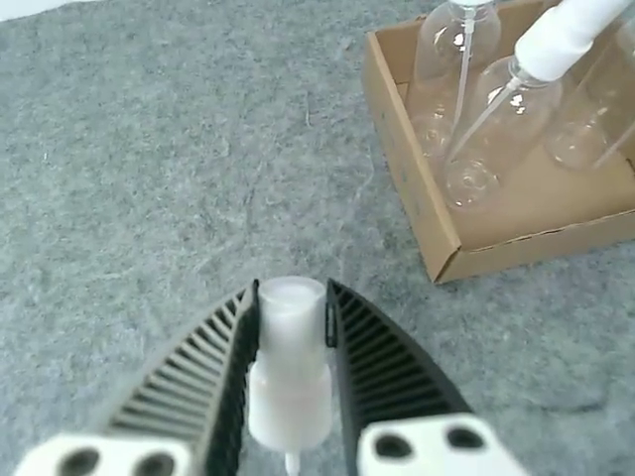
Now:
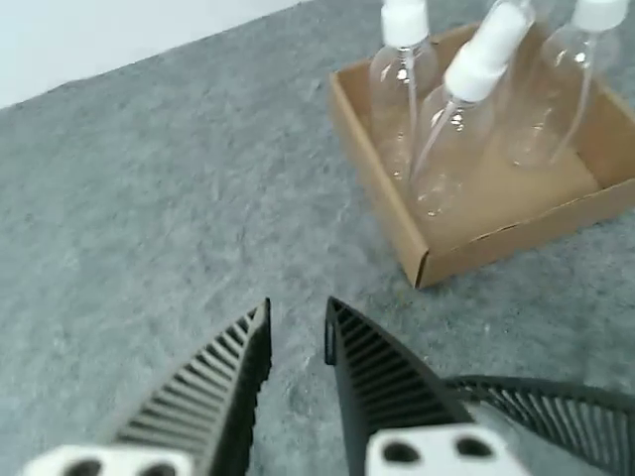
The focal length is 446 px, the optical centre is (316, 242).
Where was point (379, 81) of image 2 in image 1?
[430, 45]
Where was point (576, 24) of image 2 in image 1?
out of view
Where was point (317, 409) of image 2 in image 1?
hidden
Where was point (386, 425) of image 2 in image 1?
on the gripper
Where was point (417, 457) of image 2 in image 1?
on the gripper
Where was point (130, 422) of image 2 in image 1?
on the gripper
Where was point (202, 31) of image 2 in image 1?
out of view
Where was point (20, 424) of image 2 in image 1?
out of view
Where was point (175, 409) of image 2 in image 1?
on the gripper
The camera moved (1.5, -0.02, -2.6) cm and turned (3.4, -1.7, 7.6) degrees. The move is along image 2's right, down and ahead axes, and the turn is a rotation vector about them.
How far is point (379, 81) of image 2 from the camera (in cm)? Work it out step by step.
Same point in image 1: (430, 45)
Lens distortion: small
With the camera's turn undone = (430, 45) rotated by (-3.4, 1.7, -7.6) degrees = (416, 61)
Shift in x = 416 - 379 = 37 px
Pixels from centre = 416 - 316 = 100 px
Depth = (focal length × move right - pixels from centre × move ahead) / shift = (446 × 1.5 - 100 × (-2.6)) / 37 = (669 - (-260)) / 37 = 929 / 37 = 25.1 cm
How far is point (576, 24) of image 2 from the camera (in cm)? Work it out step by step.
Same point in image 1: out of view, so can't triangulate
Estimated depth ≈ 22.3 cm
